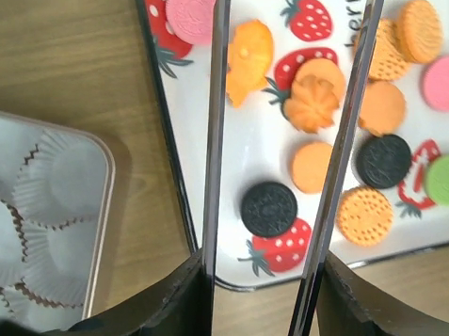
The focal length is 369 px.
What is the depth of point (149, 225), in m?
0.296
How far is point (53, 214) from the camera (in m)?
0.266
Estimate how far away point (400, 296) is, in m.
0.343
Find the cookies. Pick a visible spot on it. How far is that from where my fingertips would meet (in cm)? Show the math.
Where the fingertips would meet: pixel (262, 256), depth ~ 14.9 cm
Cookies: pixel (268, 208), depth ~ 29.3 cm
Ahead = object depth - fingertip depth = 29.3 - 14.9 = 14.4 cm
Right of the fingertips ~ 0.3 cm
Down from the fingertips ~ -2.1 cm
Total distance = sqrt(ahead**2 + right**2 + down**2) = sqrt(14.4**2 + 0.3**2 + (-2.1)**2) = 14.6 cm
